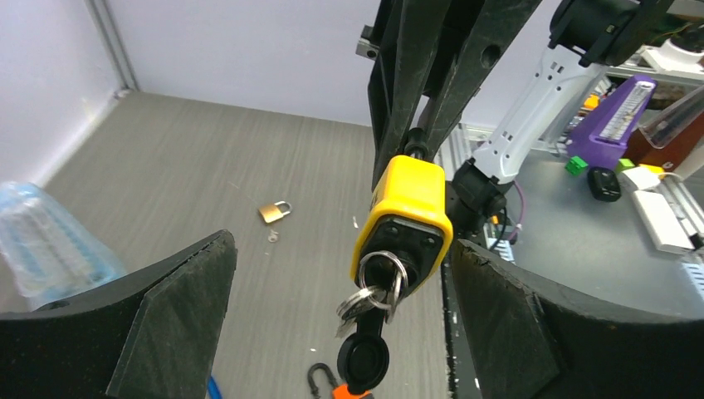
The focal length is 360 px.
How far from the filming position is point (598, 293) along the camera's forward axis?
610 mm

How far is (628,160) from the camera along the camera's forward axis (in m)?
0.832

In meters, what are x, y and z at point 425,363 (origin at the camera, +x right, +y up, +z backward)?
(0.104, -0.231, -0.507)

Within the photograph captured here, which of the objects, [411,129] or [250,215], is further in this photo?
[250,215]

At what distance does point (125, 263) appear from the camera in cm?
55.3

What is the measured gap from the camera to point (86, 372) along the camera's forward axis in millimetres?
66

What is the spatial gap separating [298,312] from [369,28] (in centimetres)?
42.7

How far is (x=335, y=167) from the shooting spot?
741 millimetres

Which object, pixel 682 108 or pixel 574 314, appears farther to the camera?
pixel 682 108

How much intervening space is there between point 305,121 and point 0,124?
527 mm

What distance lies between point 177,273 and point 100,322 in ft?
0.109

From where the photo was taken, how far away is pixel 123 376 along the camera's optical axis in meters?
0.076

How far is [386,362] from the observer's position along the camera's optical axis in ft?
0.474

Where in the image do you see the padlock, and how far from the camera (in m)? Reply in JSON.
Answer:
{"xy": [404, 218], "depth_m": 0.117}

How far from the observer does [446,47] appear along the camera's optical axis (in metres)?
0.176

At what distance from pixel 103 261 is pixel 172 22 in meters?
0.533

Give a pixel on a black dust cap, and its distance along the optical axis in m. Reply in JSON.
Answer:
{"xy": [363, 359], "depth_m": 0.142}

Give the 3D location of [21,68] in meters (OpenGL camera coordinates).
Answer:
(-0.547, 0.218, -0.588)

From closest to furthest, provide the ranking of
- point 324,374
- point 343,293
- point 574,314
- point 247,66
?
point 574,314, point 324,374, point 343,293, point 247,66
